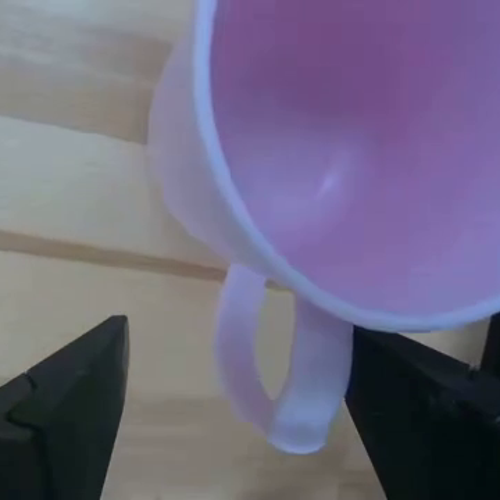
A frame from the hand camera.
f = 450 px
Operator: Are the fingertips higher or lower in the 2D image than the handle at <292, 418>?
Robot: higher
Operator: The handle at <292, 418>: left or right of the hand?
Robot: right
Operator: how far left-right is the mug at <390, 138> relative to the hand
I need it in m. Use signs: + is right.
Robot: 0.058
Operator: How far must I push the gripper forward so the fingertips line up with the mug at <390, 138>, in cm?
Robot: 5.9
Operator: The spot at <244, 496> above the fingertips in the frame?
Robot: no
